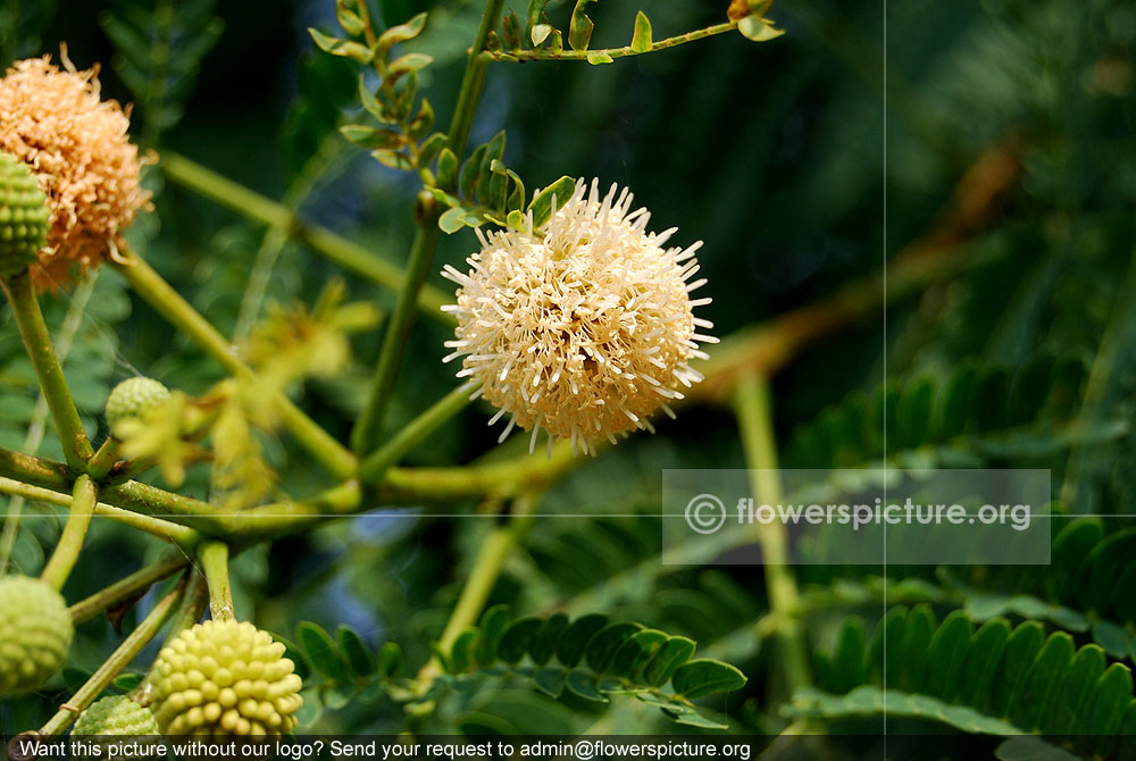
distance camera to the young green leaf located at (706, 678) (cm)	13
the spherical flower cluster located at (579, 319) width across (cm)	2
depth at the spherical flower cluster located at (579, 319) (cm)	12
